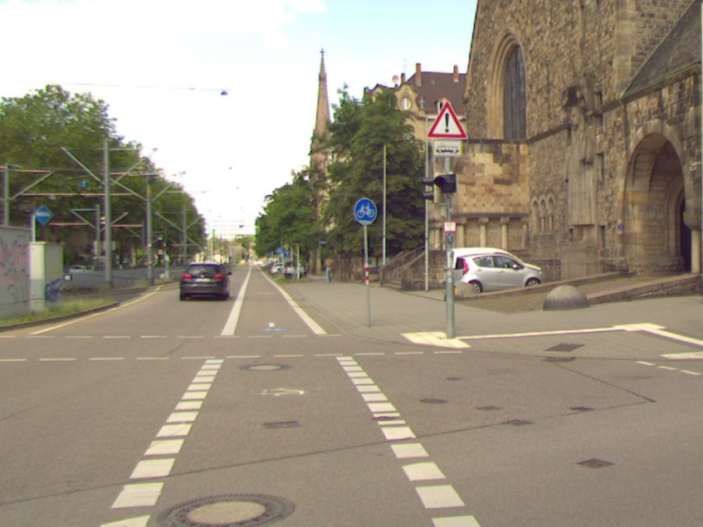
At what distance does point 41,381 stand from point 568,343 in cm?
852

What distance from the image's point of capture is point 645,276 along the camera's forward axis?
27.3 m

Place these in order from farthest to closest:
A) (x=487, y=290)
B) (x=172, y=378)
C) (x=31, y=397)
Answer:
(x=487, y=290), (x=172, y=378), (x=31, y=397)

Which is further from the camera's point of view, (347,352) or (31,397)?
(347,352)

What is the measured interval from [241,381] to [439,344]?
17.5 ft

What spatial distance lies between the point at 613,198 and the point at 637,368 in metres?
19.1

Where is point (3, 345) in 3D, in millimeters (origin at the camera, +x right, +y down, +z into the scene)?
(-5950, 1367, 15651)

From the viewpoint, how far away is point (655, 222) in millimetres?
28505

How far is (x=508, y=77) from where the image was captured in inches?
1720

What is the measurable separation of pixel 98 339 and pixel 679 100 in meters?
17.8

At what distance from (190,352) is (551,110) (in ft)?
82.3

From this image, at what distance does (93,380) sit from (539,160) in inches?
1152

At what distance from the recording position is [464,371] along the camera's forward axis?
37.0 feet

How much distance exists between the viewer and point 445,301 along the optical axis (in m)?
27.8

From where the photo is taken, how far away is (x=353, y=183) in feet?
173

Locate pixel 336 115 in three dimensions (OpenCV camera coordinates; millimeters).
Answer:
(-865, -10098, 59106)

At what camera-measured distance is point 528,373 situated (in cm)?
1098

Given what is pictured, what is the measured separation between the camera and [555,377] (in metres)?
10.4

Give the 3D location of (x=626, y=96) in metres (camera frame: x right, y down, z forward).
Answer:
(9.64, -5.64, 27.71)

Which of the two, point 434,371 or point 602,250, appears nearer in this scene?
point 434,371

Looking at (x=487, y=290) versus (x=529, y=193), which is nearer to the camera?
(x=487, y=290)

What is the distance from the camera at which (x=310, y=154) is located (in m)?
62.0

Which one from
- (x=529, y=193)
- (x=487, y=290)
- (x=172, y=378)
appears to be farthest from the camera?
(x=529, y=193)
